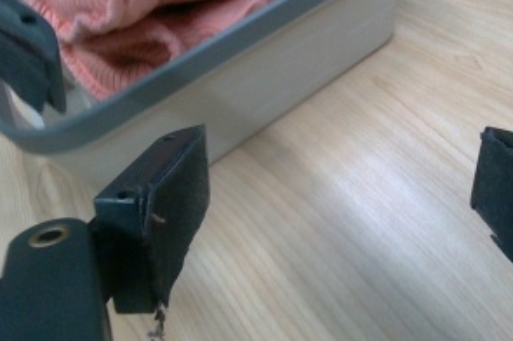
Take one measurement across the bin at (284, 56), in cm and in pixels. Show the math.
True span ≈ 23.8 cm
Opposite edges: (22, 147), (395, 2)
Apparent span = √((395 - 22)² + (147 - 2)²) = 400 px
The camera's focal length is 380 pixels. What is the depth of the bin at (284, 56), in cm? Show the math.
Depth = focal length × true span / apparent span = 380 × 23.8 / 400 = 22.6 cm
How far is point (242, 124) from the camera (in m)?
0.244
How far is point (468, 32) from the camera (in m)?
0.291
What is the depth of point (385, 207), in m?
0.212
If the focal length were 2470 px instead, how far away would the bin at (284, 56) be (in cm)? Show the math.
Depth = focal length × true span / apparent span = 2470 × 23.8 / 400 = 147.0 cm
